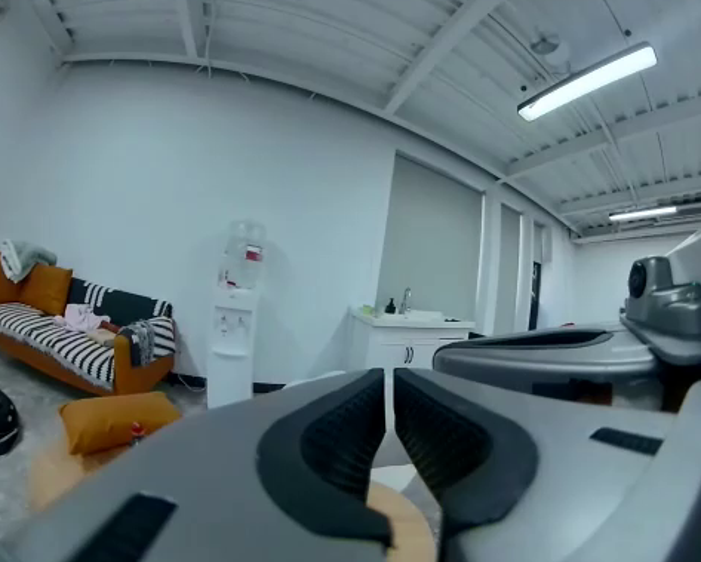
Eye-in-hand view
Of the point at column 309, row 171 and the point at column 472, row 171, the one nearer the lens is the point at column 309, row 171.
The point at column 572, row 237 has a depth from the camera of 3.1m.
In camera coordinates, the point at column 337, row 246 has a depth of 1.9m.
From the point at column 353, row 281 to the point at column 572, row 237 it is 4.6m.
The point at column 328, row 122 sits 1.8m from the camera.
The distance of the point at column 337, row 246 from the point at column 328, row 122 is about 1.2m.
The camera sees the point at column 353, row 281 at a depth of 1.9m.
